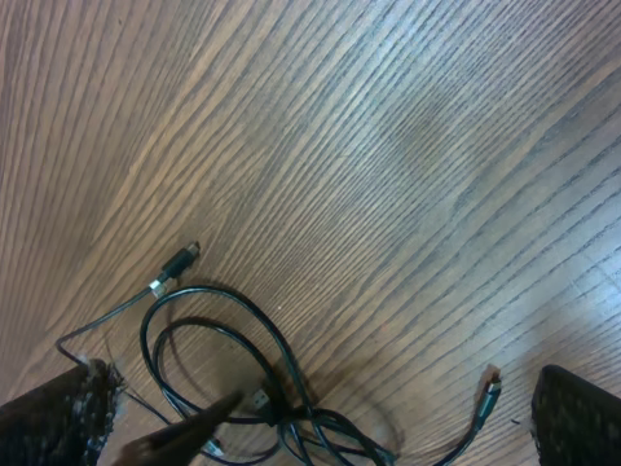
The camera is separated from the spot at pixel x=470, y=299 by 0.241 metres.
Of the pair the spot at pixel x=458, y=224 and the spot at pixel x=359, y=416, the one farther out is the spot at pixel x=359, y=416.
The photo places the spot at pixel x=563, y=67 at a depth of 0.182 metres.
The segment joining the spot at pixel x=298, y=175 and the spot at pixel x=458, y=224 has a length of 0.097 metres.
